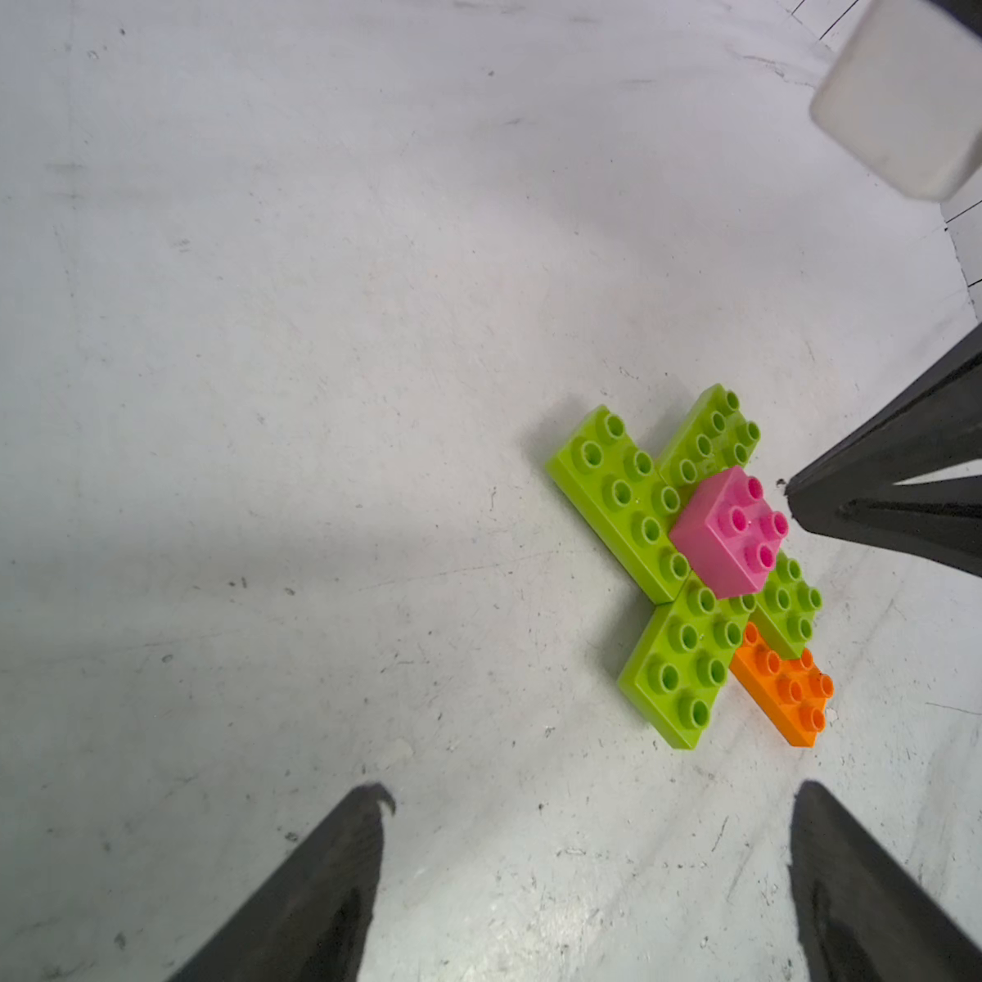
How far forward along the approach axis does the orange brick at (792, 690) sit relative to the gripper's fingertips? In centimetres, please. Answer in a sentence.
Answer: The approach-axis offset between the TCP and the orange brick at (792, 690) is 10.4 centimetres.
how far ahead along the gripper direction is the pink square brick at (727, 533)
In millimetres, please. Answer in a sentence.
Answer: Ignoring sideways offset, the pink square brick at (727, 533) is ahead of the fingertips along the gripper's pointing direction by 100 millimetres.
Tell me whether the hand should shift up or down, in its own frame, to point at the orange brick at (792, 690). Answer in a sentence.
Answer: In gripper coordinates, the vertical direction toward the orange brick at (792, 690) is down.
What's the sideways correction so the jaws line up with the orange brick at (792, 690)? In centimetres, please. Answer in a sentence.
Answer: The lateral offset of the orange brick at (792, 690) from the gripper fingertips is 9.5 centimetres to the right.
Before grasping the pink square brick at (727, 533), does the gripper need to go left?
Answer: no
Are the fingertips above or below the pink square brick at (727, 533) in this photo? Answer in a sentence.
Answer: The fingertips appear below the pink square brick at (727, 533) in the photo.
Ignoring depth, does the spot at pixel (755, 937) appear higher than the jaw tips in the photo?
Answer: No.
